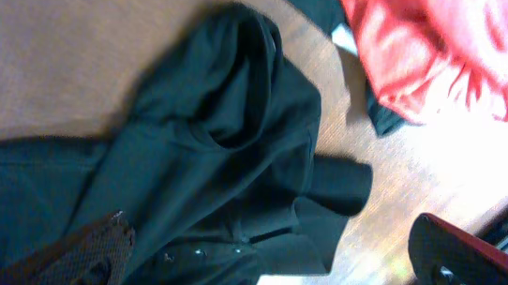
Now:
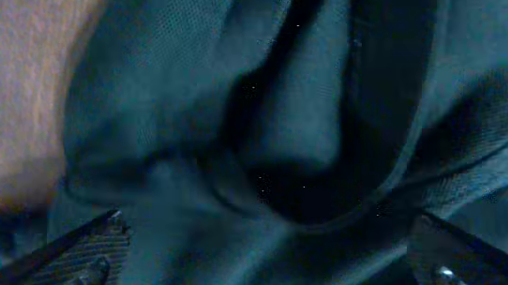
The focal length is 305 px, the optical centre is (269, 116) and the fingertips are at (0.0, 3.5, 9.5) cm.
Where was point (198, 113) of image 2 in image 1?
[189, 102]
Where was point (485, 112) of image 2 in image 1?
[290, 117]
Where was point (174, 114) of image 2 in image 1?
[181, 101]
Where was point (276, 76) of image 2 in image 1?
[223, 95]
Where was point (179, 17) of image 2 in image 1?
[192, 67]
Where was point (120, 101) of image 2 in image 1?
[161, 93]
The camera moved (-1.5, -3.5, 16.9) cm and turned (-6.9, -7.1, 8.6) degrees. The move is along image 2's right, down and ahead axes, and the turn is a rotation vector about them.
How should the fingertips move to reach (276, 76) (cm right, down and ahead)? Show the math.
Same point in image 1: (223, 95)
Lens distortion: small
With the camera's turn undone = (223, 95) rotated by (6.9, 7.1, -8.6) degrees = (255, 63)
Parallax in x = 255 - 276 = -21 px
Pixels from centre = 255 - 269 = -14 px
Depth = (focal length * move right - pixels from centre * move ahead) / parallax = (305 * (-1.5) - (-14) * 16.9) / (-21) = (-457.5 - (-236.6)) / (-21) = -220.9 / (-21) = 10.5 cm
Right of the camera = (x - centre x) * depth / focal length = (276 - 269) * 10.5 / 305 = 0.2 cm
Down from the camera = (y - centre y) * depth / focal length = (76 - 116) * 10.5 / 305 = -1.4 cm
Offset = (right, down, depth) - fingertips = (0.2, -1.4, 10.5) - (0.0, 3.5, 9.5) = (0.2, -4.9, 1.0) cm
Between the fingers? no
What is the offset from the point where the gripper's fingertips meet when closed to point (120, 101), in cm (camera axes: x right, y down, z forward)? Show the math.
Same point in image 1: (161, 93)
Lens distortion: small
With the camera's turn undone = (161, 93) rotated by (6.9, 7.1, -8.6) degrees = (196, 71)
Parallax in x = 196 - 120 = 76 px
Pixels from centre = 196 - 269 = -73 px
Depth = (focal length * move right - pixels from centre * move ahead) / parallax = (305 * (-1.5) - (-73) * 16.9) / 76 = (-457.5 - (-1233.7)) / 76 = 776.2 / 76 = 10.2 cm
Right of the camera = (x - centre x) * depth / focal length = (120 - 269) * 10.2 / 305 = -5.0 cm
Down from the camera = (y - centre y) * depth / focal length = (101 - 116) * 10.2 / 305 = -0.5 cm
Offset = (right, down, depth) - fingertips = (-5.0, -0.5, 10.2) - (0.0, 3.5, 9.5) = (-5.0, -4.0, 0.7) cm
Between the fingers? no
